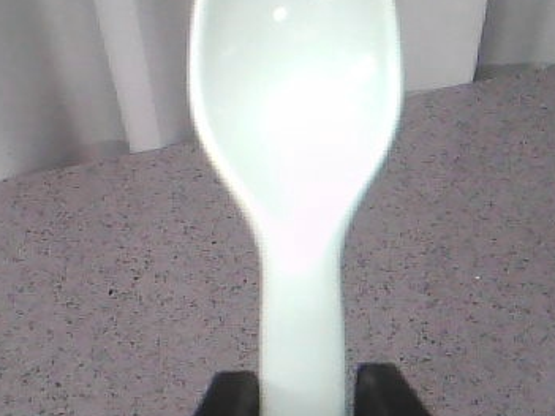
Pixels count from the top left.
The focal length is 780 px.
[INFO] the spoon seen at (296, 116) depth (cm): 15.8
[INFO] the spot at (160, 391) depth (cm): 50.4
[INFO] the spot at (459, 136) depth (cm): 65.8
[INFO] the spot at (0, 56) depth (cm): 59.7
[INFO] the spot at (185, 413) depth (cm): 49.3
